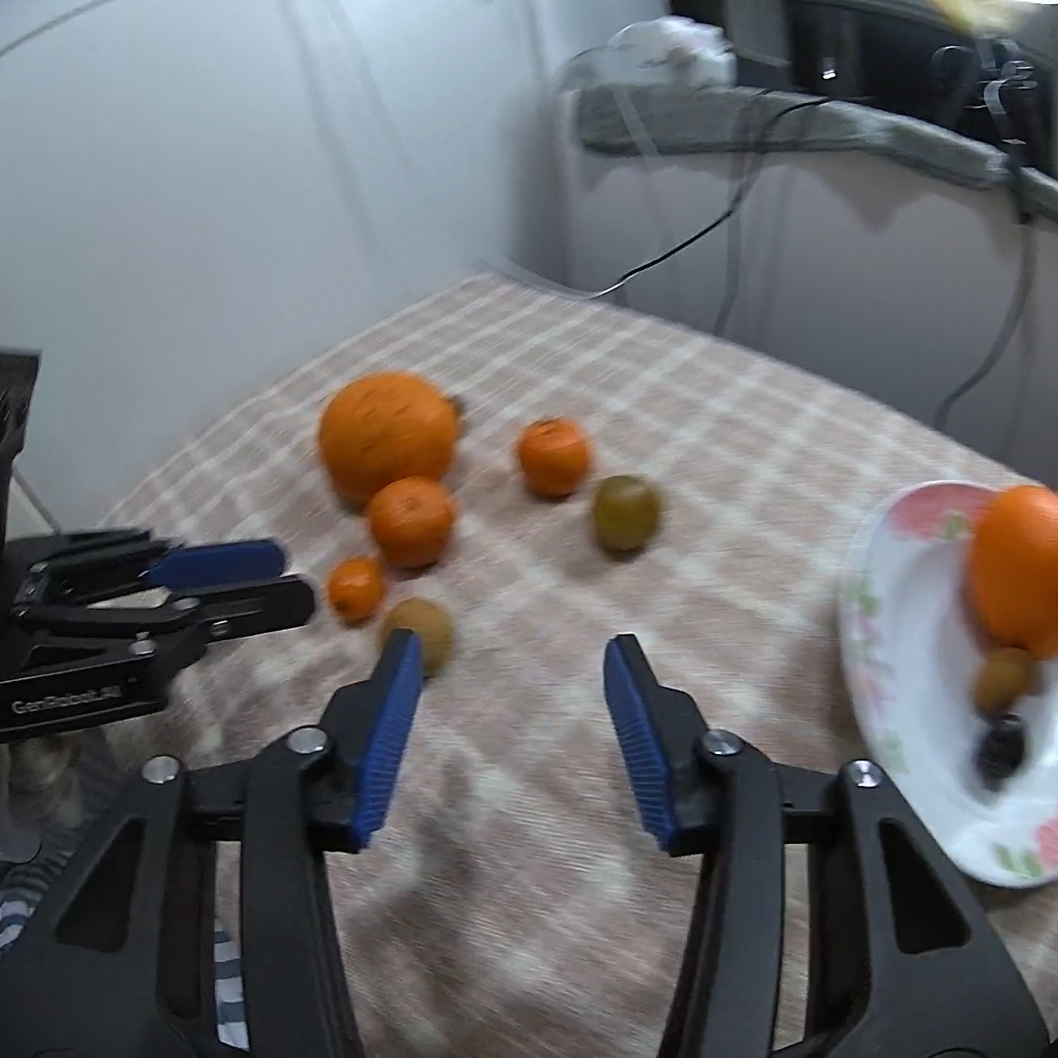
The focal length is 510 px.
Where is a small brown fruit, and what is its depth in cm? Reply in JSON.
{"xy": [428, 619], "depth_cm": 17.4}
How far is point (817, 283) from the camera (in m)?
0.368
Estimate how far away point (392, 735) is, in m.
0.090
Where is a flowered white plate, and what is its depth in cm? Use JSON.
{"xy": [910, 645], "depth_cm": 14.7}
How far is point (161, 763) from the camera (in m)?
0.063
